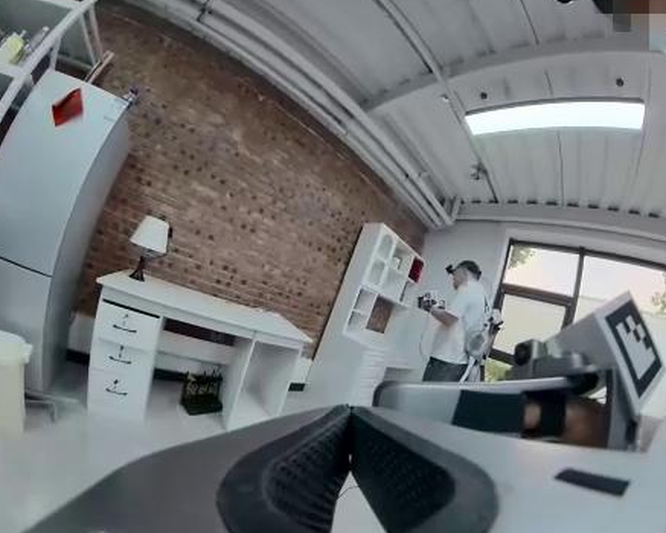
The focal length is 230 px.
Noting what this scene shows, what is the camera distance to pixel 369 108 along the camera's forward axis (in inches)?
78.87

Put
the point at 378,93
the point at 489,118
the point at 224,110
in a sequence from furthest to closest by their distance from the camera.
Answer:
1. the point at 378,93
2. the point at 224,110
3. the point at 489,118

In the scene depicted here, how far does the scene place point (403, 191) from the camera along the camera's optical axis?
2.794 metres

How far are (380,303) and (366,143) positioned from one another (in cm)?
185.2

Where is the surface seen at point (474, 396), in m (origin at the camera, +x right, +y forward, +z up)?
(0.071, 0.092, -0.065)

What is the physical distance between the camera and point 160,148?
138.5 centimetres

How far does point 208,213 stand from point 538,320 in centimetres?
373.4

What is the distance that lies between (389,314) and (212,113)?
2911 mm

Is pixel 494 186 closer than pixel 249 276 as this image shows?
No

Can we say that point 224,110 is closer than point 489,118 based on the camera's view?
No

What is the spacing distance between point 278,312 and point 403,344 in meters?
1.769

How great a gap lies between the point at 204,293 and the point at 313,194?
131.3cm

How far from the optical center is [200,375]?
1.610 meters

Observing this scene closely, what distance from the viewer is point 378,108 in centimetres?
193.3

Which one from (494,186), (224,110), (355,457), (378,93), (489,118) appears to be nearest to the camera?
(355,457)

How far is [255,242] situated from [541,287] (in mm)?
3380

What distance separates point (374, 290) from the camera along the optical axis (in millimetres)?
2372

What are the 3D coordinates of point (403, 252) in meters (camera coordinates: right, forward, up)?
(0.822, 2.636, 0.179)

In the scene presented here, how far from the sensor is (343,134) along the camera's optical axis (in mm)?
2149

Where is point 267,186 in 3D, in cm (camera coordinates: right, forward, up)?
(-56.2, 192.3, 69.1)

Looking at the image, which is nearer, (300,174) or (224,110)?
(224,110)

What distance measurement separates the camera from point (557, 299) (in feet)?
6.902

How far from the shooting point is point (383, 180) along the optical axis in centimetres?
276.5
